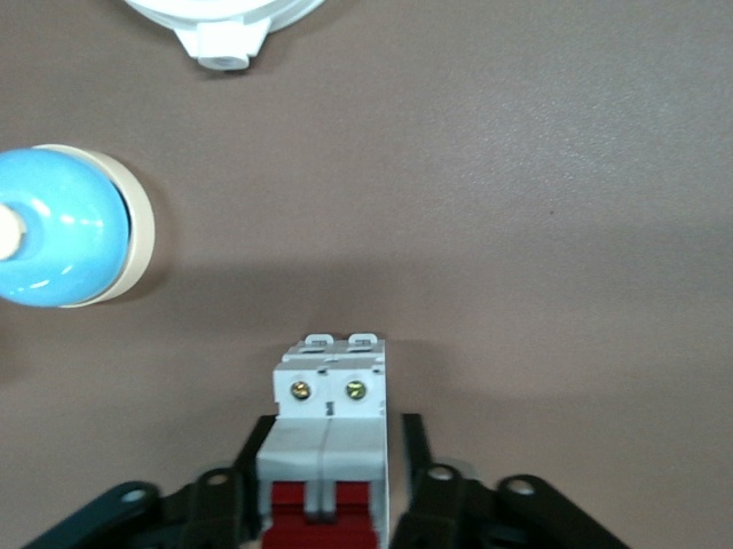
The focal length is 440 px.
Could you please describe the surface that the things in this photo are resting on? It is a plain, smooth, brownish-grey surface with a slight sheen.
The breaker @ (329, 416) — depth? 0.140 m.
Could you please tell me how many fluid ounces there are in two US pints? There are 32 US fluid ounces in two US pints.
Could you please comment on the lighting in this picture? Fairly dim, with soft shadows
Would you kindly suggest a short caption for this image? Gripper holding a circuit breaker
